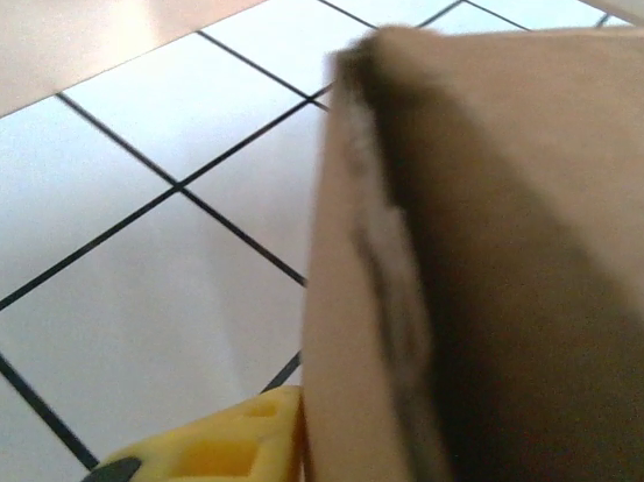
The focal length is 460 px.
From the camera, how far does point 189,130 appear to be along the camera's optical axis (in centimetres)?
24.7

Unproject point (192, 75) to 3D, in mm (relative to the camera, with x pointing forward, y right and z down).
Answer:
(276, -77, -99)

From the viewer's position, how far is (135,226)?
8.14 inches

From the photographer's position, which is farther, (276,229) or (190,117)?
(190,117)

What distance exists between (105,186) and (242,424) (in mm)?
178

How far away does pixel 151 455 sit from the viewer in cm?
6.5

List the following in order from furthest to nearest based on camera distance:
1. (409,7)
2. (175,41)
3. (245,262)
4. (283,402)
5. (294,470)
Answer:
(409,7), (175,41), (245,262), (283,402), (294,470)

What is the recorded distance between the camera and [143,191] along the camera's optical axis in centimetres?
21.9

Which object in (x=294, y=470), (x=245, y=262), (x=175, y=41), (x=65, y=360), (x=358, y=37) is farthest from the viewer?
(x=358, y=37)

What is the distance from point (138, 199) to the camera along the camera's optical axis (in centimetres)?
21.6

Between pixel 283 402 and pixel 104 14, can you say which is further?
pixel 104 14

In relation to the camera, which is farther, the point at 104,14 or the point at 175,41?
the point at 175,41

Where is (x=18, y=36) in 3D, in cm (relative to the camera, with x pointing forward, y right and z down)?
(22.1, -14.5, -9.8)

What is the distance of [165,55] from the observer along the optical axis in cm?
28.4

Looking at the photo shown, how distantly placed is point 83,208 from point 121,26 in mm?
118

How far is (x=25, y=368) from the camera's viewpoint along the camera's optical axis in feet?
0.54

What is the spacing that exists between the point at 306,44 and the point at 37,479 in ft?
0.91

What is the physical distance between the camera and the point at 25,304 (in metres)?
0.18

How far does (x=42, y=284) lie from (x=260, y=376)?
3.76 inches

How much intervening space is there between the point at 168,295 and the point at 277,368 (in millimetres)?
54

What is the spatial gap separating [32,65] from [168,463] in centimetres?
24.3

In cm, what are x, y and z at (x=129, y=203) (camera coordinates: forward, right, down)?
(21.4, -8.9, -1.7)

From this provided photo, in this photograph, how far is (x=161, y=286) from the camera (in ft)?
0.62
